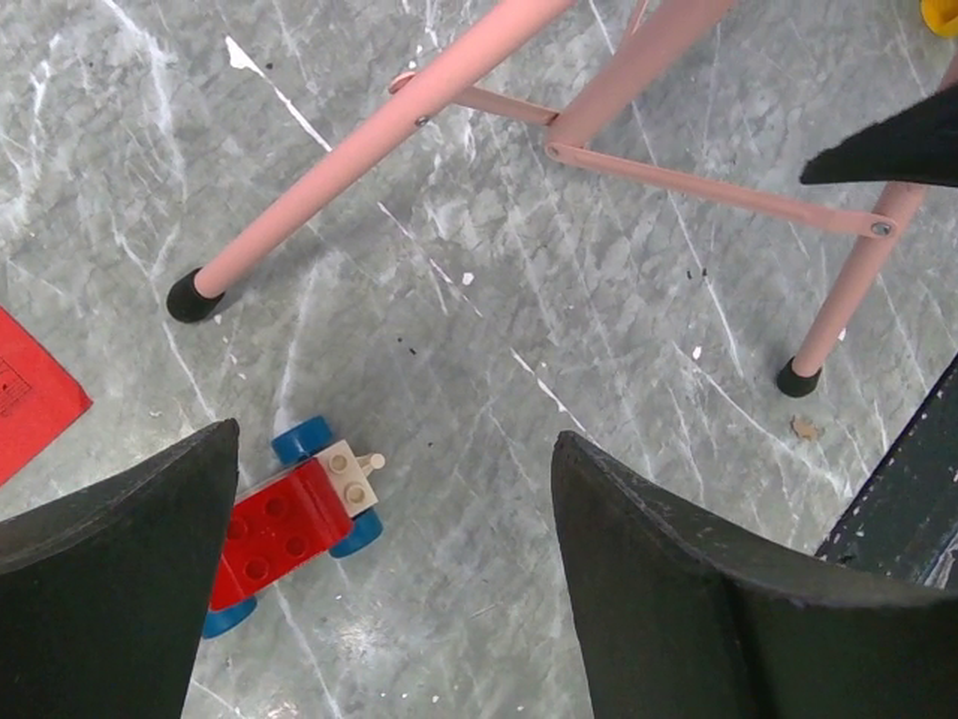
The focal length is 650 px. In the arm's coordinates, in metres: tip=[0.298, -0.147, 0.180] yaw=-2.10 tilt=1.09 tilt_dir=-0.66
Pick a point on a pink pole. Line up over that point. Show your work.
Pink pole: at (503, 33)
Spot straight below the gripper: (332, 459)
Error right in the image ≈ 0.028 m
Error up in the image ≈ 0.110 m
Image right, in the arm's axes = (cos(yaw), sin(yaw)) = (cos(-2.10), sin(-2.10)) = (-0.505, -0.863)
Image up, in the arm's axes = (-sin(yaw), cos(yaw)) = (0.863, -0.505)
Move = error right · image right + error up · image up = 0.028 · (-0.505, -0.863) + 0.110 · (0.863, -0.505) = (0.081, -0.080) m
Goal = tip + move = (0.298, -0.147) + (0.081, -0.080) = (0.379, -0.227) m
Length of the move = √(0.081² + (-0.080)²) = 0.114 m
Lined up before moving (within 0.02 m)? 0.114 ≥ 0.02, so no
